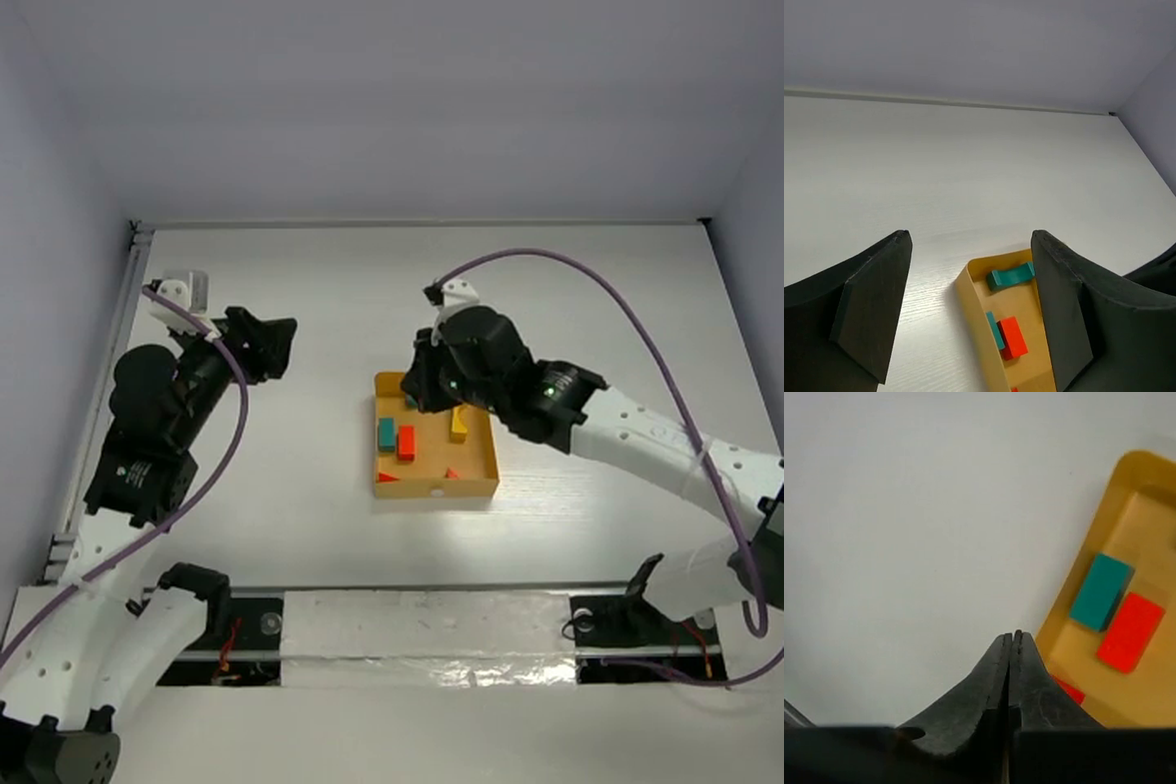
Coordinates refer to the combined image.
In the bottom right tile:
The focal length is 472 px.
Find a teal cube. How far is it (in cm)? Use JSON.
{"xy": [1101, 589], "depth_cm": 32.4}
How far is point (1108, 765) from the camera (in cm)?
3.2
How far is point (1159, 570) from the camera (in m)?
0.33
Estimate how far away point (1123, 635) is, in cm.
31.7
